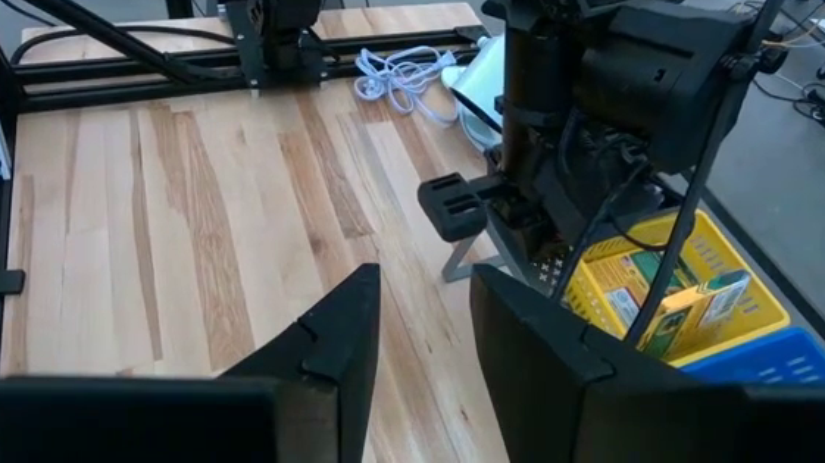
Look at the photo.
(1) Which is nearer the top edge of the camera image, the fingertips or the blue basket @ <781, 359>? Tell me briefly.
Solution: The fingertips are nearer the top of the camera image than the blue basket @ <781, 359>.
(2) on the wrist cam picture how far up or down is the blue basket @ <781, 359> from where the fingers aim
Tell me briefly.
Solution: 0.190 metres down.
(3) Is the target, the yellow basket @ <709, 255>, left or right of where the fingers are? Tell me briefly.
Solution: The answer is right.
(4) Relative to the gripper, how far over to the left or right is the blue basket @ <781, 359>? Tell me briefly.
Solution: Best guess: 0.302 metres to the right.
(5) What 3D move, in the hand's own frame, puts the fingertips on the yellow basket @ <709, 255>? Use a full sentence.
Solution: Move 0.279 metres to the right, 0.137 metres down and 0.280 metres forward.
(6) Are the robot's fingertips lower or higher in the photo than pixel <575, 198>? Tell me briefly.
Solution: The robot's fingertips are lower in the photo.
